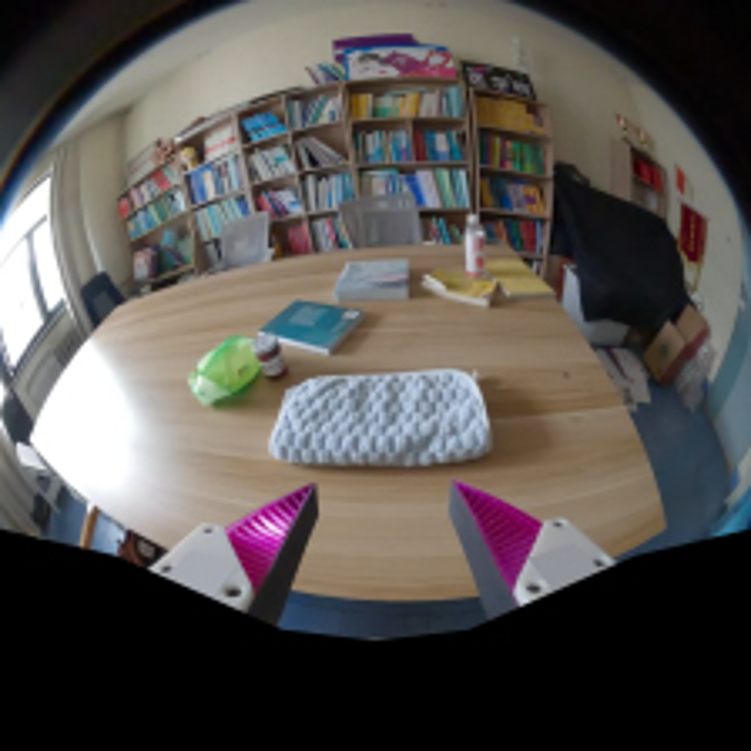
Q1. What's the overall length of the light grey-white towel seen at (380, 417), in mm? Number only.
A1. 342

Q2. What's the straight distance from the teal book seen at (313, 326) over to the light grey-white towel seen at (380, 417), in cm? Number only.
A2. 35.4

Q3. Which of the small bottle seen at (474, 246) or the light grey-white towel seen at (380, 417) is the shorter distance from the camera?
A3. light grey-white towel

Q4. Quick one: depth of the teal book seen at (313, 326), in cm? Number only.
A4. 71.6

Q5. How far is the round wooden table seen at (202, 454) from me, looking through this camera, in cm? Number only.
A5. 48.1

